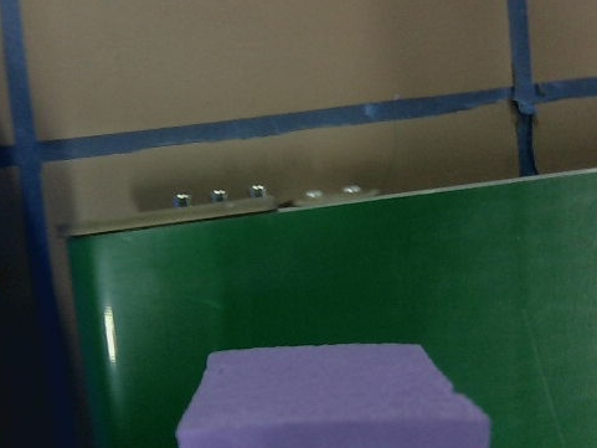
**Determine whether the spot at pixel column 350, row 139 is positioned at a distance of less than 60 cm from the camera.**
yes

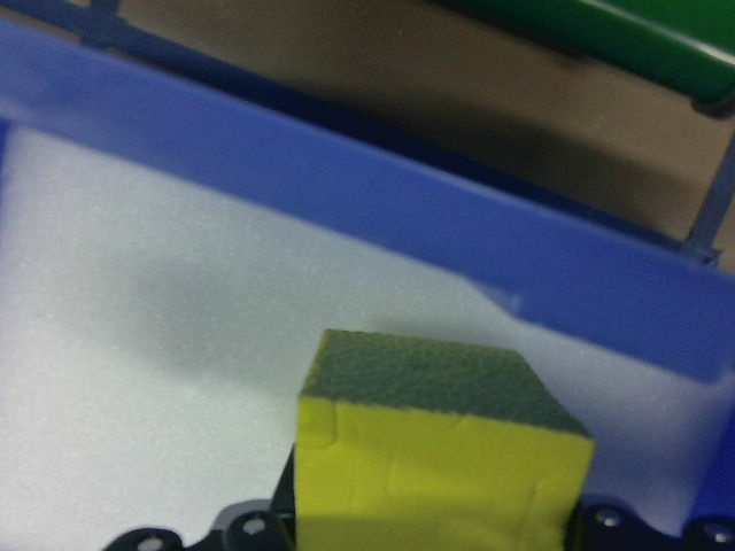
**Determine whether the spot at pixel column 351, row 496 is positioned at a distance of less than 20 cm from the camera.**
yes

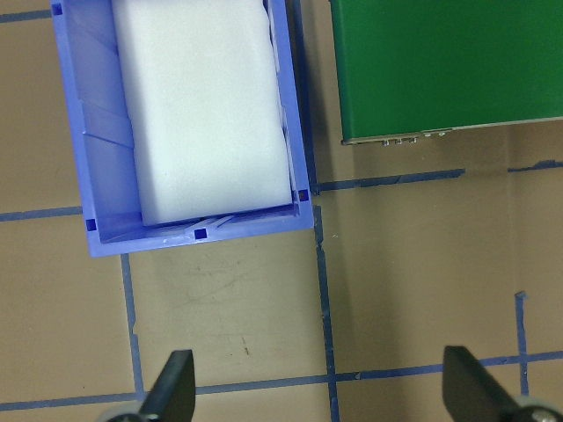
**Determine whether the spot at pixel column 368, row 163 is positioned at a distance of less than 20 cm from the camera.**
no

